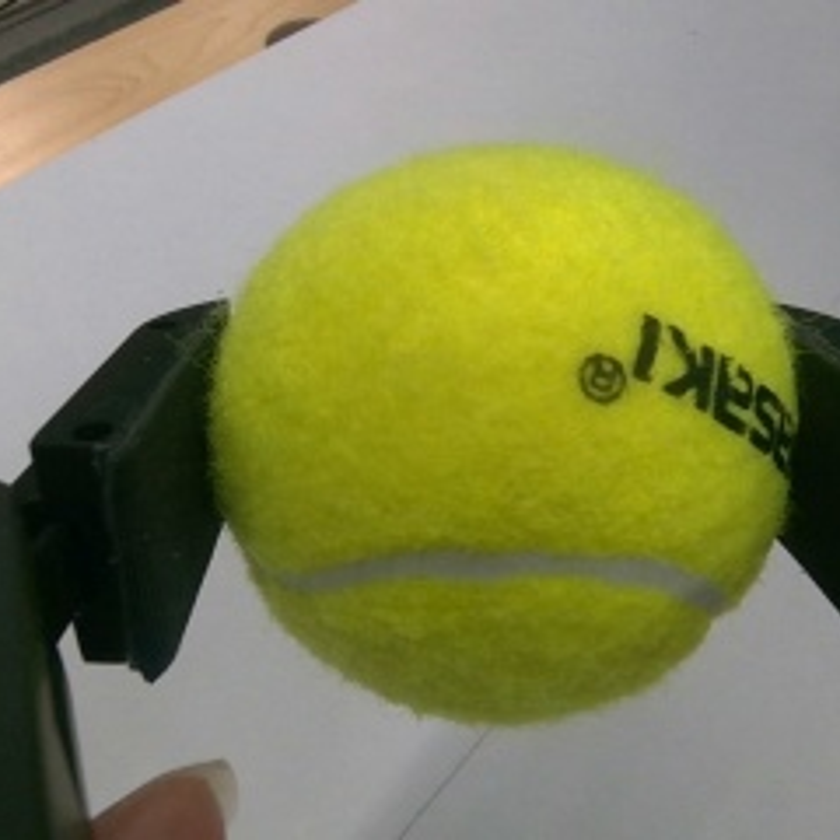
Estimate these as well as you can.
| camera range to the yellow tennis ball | 7.5 centimetres |
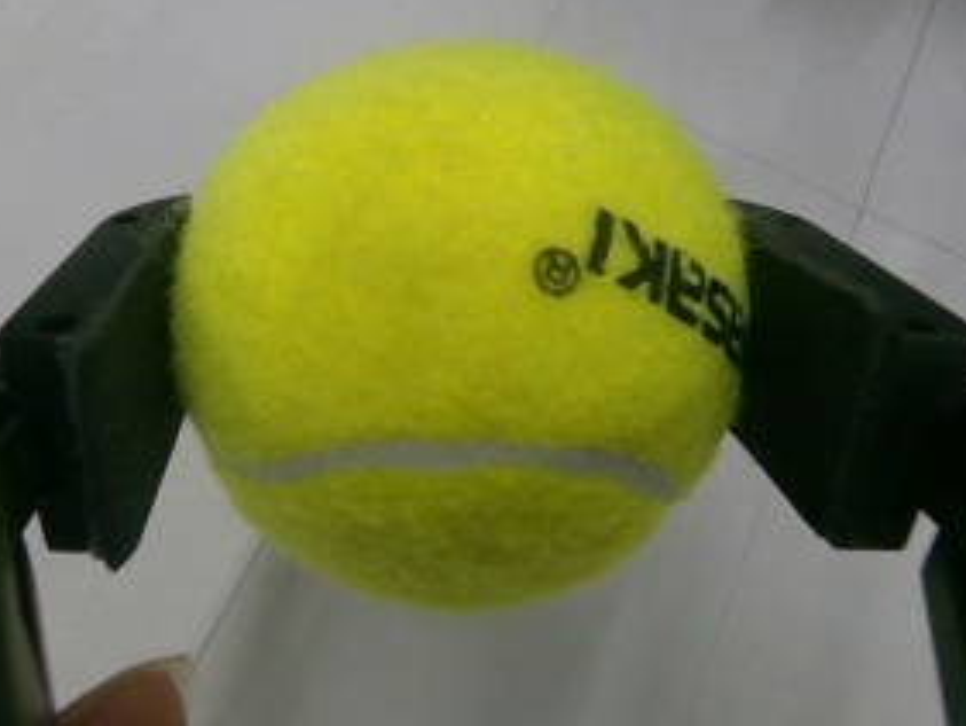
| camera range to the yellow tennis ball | 7.6 centimetres |
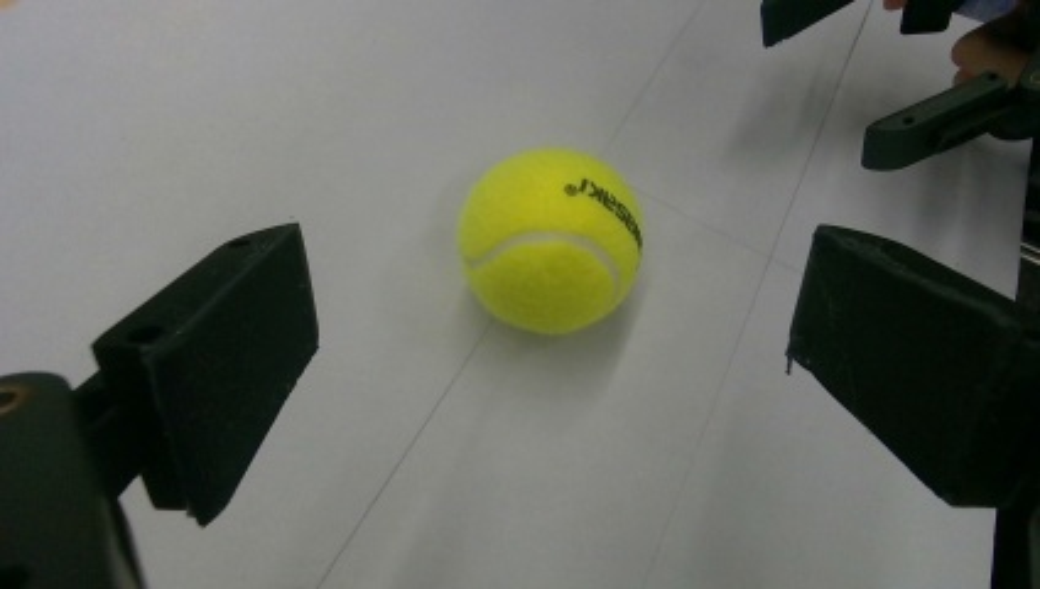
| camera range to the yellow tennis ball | 16.5 centimetres |
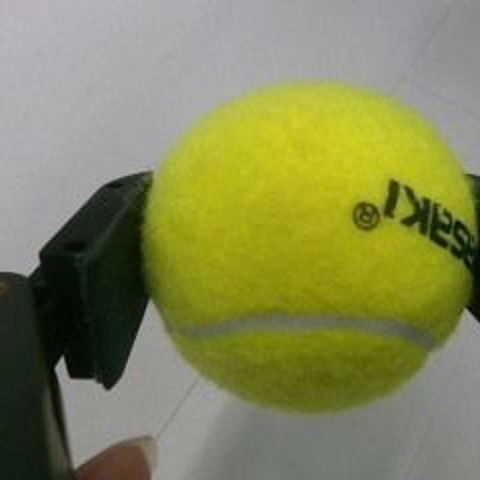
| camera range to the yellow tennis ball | 7.6 centimetres |
